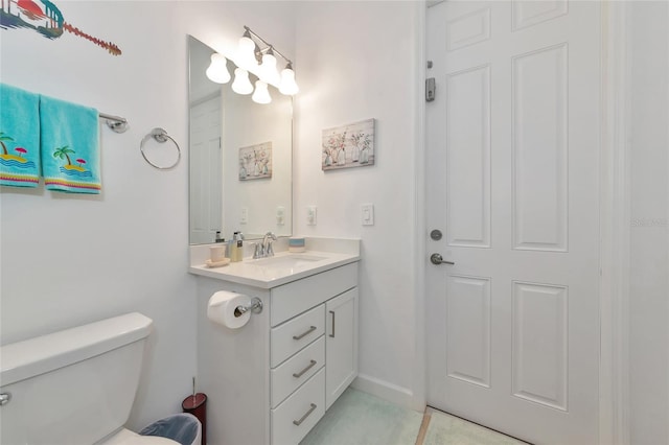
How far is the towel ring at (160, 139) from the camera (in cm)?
114.5
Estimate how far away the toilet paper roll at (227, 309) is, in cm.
98.8
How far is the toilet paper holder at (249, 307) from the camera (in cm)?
101.7
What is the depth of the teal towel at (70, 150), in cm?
88.2
